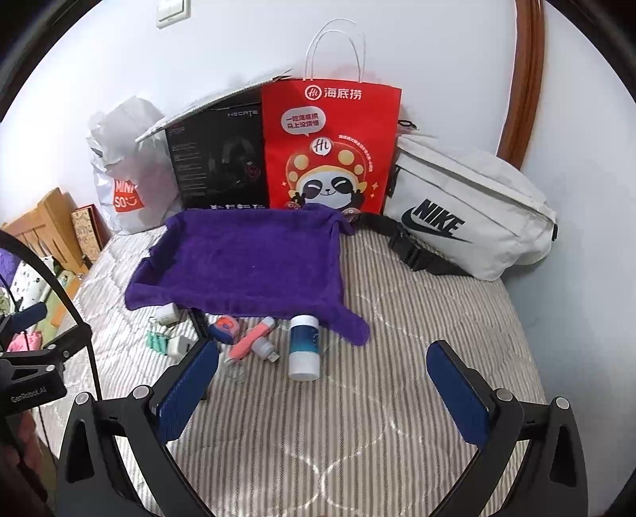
Query: Could you check which is nearer to the camera, pixel (167, 378) or pixel (487, 236)?
Result: pixel (167, 378)
Query: Estimate how far from the lens pixel (468, 177) is. Use m. A rough figure will do. Digits only.
Result: 0.32
Query: how far is it pixel (167, 378) to pixel (487, 236)
Use m. A rough figure will do. Digits only.
Result: 0.43
Query: Depth ordering question: pixel (499, 214) in front of pixel (293, 465) relative to the camera?
Result: no
Query: Measure pixel (500, 240) to pixel (317, 154), straight line. Use m. A rough figure will do. Digits only.
Result: 0.34
Query: Can you tell if pixel (500, 240) is closer to the camera than pixel (317, 154)?
Result: yes
